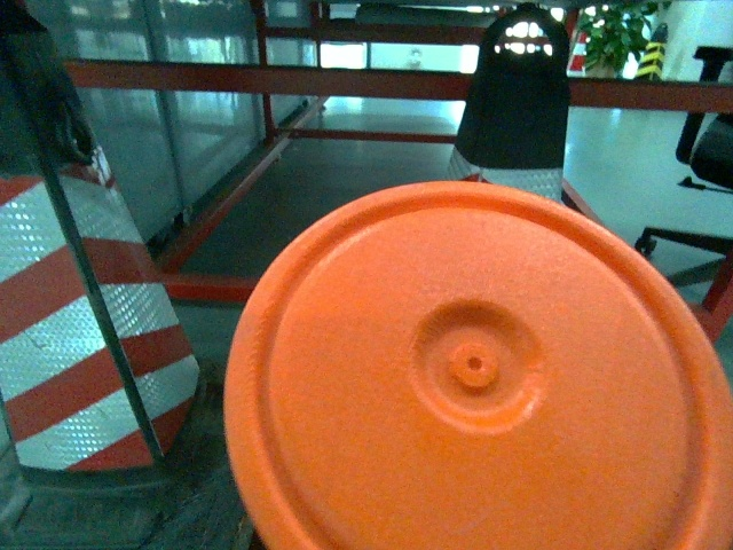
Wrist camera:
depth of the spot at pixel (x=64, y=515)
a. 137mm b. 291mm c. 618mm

c. 618mm

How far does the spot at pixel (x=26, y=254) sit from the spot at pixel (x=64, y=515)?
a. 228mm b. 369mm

b. 369mm

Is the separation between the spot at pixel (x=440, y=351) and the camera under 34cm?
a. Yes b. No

a. Yes

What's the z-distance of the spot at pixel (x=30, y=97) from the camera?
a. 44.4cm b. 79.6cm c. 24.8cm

a. 44.4cm

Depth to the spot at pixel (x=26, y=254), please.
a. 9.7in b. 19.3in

b. 19.3in

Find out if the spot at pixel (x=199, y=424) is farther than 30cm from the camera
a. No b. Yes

b. Yes

